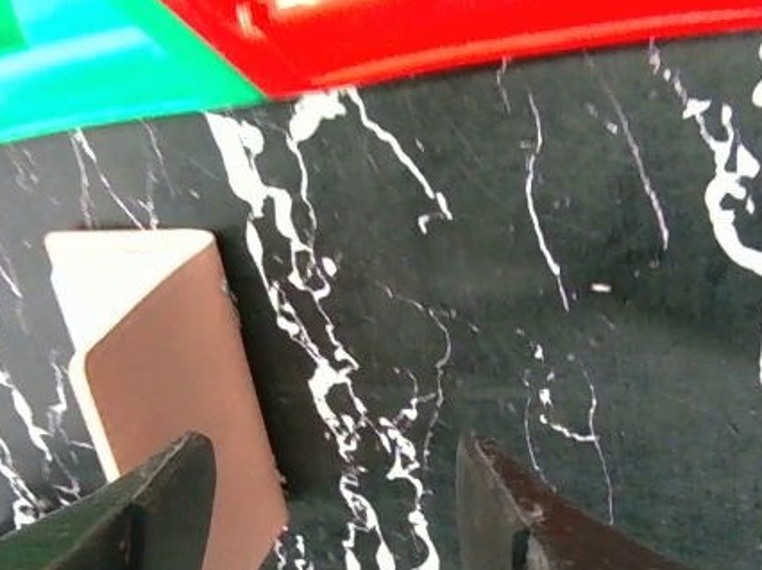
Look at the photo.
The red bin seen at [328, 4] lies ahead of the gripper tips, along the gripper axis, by 0.063m.
